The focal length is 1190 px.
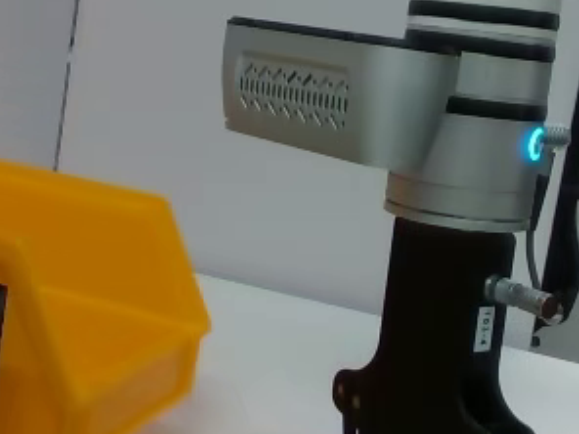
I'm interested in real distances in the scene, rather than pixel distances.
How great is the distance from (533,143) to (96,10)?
1.892 ft

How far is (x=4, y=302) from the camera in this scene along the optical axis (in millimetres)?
453

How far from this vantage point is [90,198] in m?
0.61

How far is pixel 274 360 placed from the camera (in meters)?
0.76

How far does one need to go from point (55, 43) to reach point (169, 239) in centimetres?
38.2

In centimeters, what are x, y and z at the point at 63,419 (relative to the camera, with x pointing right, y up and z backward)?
(-9.1, -8.1, -48.7)

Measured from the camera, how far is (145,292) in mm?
609

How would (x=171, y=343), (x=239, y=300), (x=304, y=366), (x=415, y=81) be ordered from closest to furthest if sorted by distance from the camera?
(x=415, y=81)
(x=171, y=343)
(x=304, y=366)
(x=239, y=300)

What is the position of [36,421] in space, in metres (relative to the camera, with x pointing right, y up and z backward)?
(-0.103, -0.083, -0.493)

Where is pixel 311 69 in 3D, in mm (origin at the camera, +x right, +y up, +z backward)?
(8, 54, -430)

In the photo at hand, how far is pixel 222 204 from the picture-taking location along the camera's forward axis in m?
0.94

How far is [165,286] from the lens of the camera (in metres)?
0.61

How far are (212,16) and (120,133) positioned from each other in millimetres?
122

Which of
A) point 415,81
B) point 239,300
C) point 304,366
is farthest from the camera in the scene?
point 239,300

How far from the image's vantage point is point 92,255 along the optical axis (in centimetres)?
61.5

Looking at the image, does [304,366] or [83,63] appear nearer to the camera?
[304,366]

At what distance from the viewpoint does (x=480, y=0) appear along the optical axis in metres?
0.43

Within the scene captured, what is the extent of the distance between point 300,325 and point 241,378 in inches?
5.10

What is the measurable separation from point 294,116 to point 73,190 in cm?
21.1

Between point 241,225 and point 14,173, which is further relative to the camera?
point 241,225

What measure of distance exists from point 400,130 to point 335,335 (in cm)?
43.7

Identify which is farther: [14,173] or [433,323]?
[14,173]

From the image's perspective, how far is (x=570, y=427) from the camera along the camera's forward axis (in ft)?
2.39
